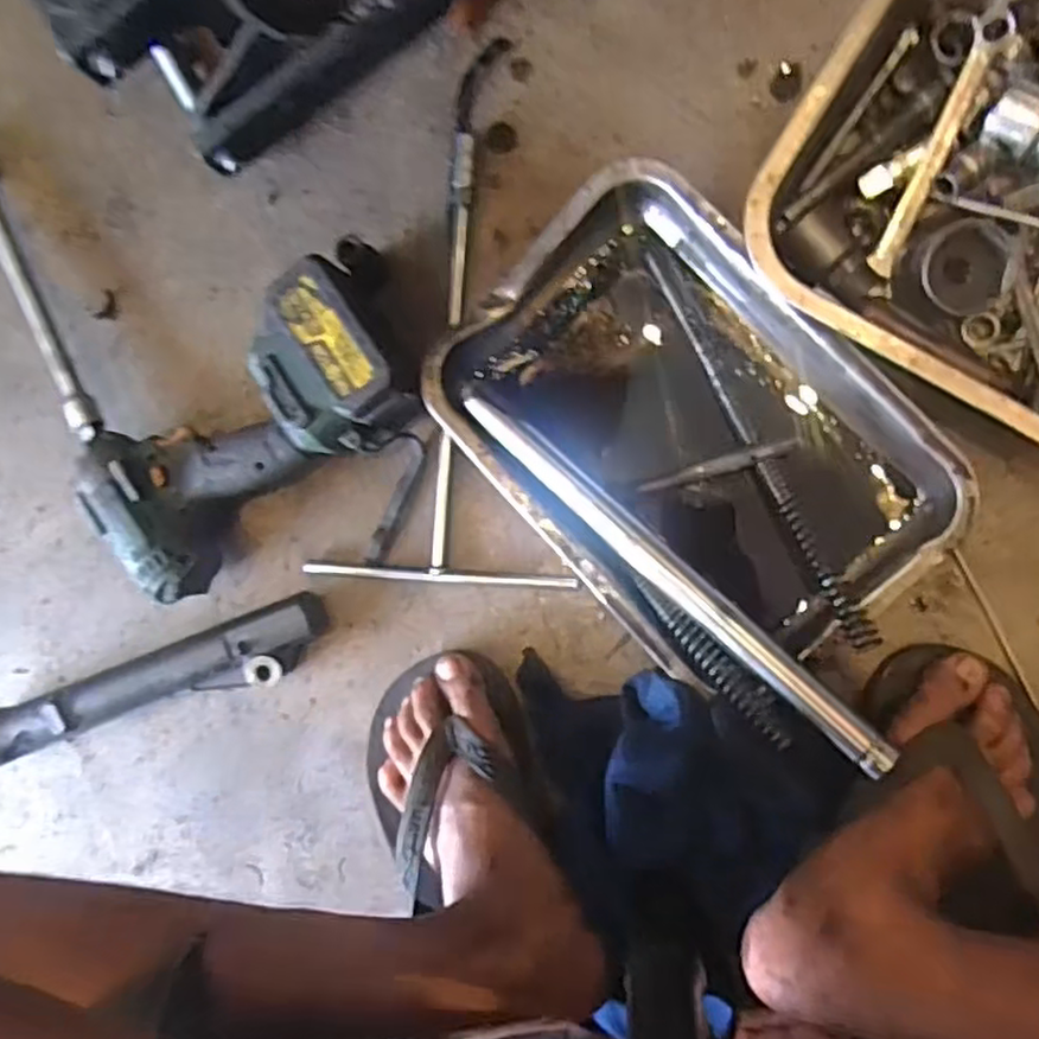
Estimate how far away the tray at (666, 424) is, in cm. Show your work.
Opposite edges: (448, 337), (876, 758)
Physical span across the line of sight ≈ 38.1 cm
Span in the image = √((876 − 448)² + (758 − 337)²) = 600 px
Focal length ≈ 830 px
Depth = focal length × physical span / span in the image = 830 × 38.1 / 600 = 52.7 cm
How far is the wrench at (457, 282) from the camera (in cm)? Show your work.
Opposite edges: (495, 37), (464, 585)
Physical span across the line of sight ≈ 37.7 cm
Span in the image = √((495 − 464)² + (585 − 37)²) = 549 px
Depth = focal length × physical span / span in the image = 830 × 37.7 / 549 = 57.0 cm
